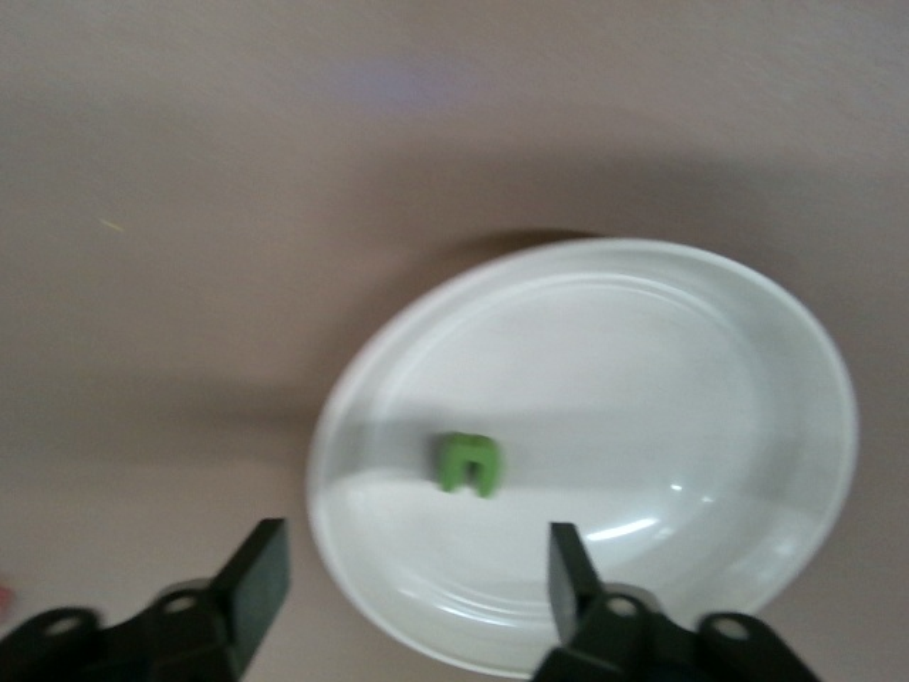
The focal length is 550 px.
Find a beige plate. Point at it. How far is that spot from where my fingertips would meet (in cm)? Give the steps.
Where the fingertips would meet: pixel (421, 543), depth: about 16.4 cm
Beige plate: pixel (683, 370), depth: about 20.1 cm
Ahead = object depth - fingertip depth = 20.1 - 16.4 = 3.7 cm
Right of the fingertips: about 9.4 cm
Down from the fingertips: about -5.0 cm
Straight-line distance = sqrt(ahead^2 + right^2 + down^2) = sqrt(3.7^2 + 9.4^2 + (-5.0)^2) = 11.3 cm
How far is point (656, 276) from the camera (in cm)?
17.7
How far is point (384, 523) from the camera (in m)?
0.221
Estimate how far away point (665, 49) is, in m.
0.164
